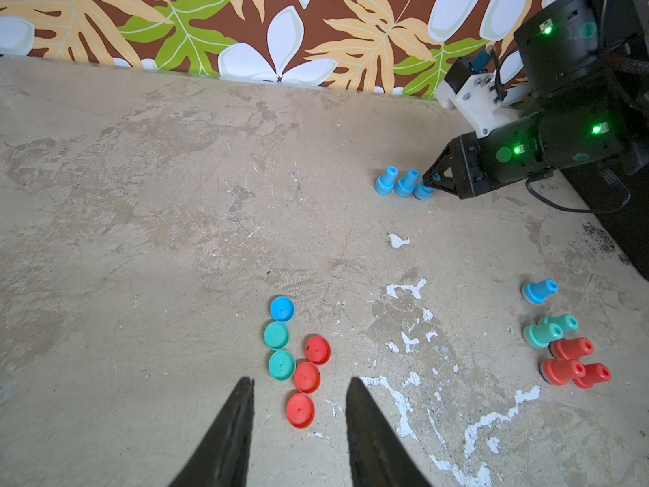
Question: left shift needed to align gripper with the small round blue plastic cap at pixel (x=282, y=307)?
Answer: yes

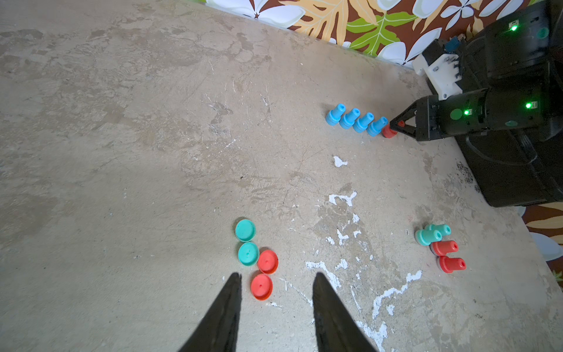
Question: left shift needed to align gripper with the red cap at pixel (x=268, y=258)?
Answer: yes

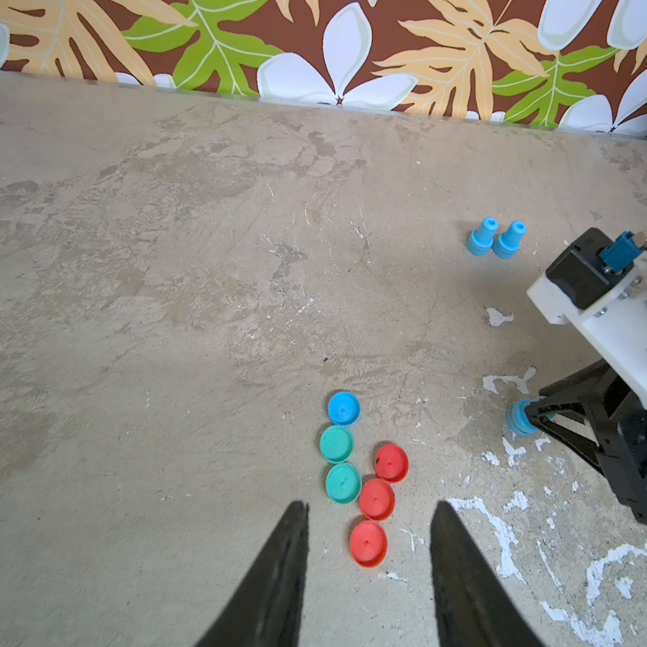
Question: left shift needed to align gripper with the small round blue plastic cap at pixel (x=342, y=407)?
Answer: yes

